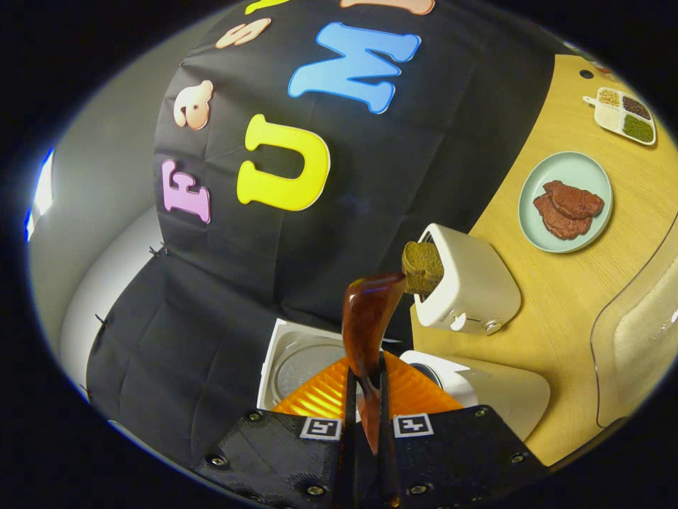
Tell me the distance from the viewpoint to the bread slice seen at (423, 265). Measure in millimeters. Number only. 365
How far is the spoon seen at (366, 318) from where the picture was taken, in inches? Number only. 3.6
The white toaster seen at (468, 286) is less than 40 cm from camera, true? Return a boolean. True
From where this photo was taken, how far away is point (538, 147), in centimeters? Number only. 31.0
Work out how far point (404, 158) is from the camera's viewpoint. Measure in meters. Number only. 0.514
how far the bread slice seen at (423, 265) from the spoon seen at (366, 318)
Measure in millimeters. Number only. 303
